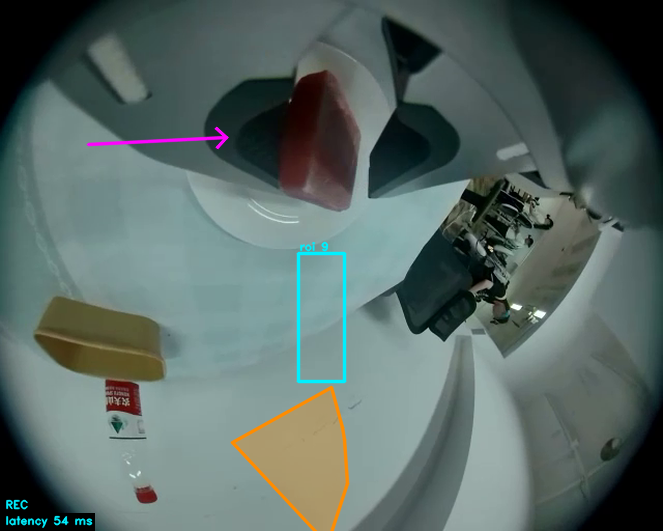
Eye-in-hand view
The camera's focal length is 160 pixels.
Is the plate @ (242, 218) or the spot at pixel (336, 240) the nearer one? The nearer one is the plate @ (242, 218).
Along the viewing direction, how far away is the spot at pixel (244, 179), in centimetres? Roughly 9.0 cm from the viewpoint.
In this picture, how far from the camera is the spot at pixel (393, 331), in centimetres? About 102.3 cm.
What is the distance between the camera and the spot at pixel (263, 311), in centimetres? The spot at pixel (263, 311) sits about 20.9 cm away.
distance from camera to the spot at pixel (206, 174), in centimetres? Depth: 7.2 cm.
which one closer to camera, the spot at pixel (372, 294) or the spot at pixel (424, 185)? That would be the spot at pixel (424, 185).
